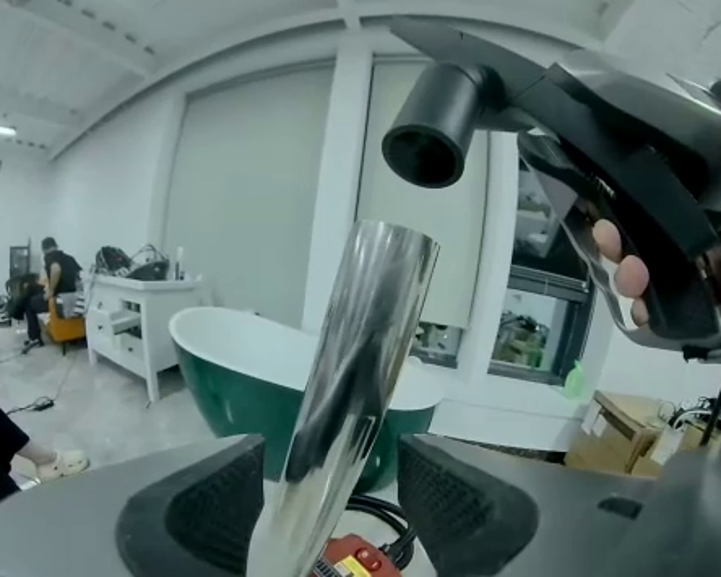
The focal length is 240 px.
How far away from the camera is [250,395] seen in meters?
0.739

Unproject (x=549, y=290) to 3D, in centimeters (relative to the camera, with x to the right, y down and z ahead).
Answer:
(121.8, -1.5, 140.3)

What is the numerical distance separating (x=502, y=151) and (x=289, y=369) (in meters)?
1.633

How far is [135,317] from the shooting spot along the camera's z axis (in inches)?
43.28

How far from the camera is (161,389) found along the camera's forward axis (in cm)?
127.4

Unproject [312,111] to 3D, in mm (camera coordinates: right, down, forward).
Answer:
(-310, -1273, 1556)

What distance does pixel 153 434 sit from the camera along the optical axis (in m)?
0.876

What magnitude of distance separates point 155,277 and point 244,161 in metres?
1.055

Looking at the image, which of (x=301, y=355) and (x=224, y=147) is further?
(x=224, y=147)

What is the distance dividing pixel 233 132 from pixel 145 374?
1.901m

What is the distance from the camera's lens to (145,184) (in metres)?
1.621

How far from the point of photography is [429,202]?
144.7cm

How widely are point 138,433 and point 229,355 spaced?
2.251ft

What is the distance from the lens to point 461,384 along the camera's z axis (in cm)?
126.4

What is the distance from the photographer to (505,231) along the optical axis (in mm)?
1207

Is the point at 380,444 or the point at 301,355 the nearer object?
the point at 380,444

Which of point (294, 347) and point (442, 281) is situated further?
point (442, 281)

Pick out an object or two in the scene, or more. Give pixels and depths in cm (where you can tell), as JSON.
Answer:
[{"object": "chrome wand", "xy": [356, 369]}, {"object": "green bathtub", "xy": [216, 384], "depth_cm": 73.3}]
